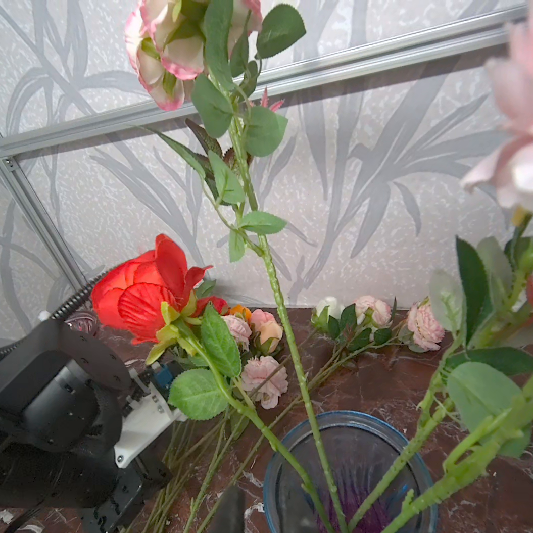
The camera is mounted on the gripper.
Operator: From which side of the photo should a sideways-moving cover start so that the red rose at (154, 279) stays visible longer than the blue vase, left or right?
Robot: right
Operator: Looking from the bottom of the picture upward, is the red rose at (154, 279) seen earlier than the blue vase?
Robot: no
Operator: If the camera pans steadily, which direction, left or right, makes the blue vase drop out of view soonest?
Robot: left
